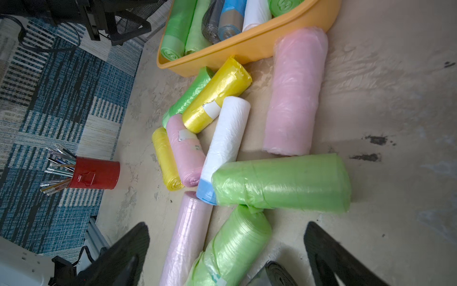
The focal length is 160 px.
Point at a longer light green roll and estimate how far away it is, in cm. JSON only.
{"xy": [235, 247], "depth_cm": 17.4}
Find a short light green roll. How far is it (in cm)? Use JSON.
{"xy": [282, 183], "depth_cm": 15.7}
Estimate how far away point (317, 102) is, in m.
0.179
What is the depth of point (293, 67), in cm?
17.6
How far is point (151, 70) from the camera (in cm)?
58.0
